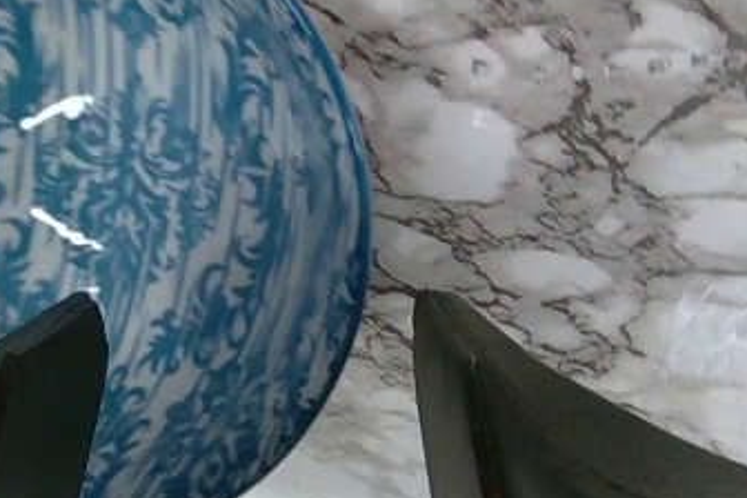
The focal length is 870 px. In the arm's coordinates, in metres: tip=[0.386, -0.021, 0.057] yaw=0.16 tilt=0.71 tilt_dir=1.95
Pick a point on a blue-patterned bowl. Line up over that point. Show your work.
Blue-patterned bowl: pixel (3, 78)
Spot straight below the gripper: (268, 295)
Error right in the image ≈ -0.060 m
Error up in the image ≈ 0.038 m
Image right, in the arm's axes = (cos(yaw), sin(yaw)) = (cos(0.16), sin(0.16)) = (0.987, 0.159)
Image up, in the arm's axes = (-sin(yaw), cos(yaw)) = (-0.159, 0.987)
Move = error right × image right + error up × image up = -0.060 × (0.987, 0.159) + 0.038 × (-0.159, 0.987) = (-0.065, 0.028) m
Goal = tip + move = (0.386, -0.021) + (-0.065, 0.028) = (0.321, 0.007) m
Distance to move = √((-0.065)² + 0.028²) = 0.071 m
Already lined up (within 0.02 m)? 0.071 ≥ 0.02, so no
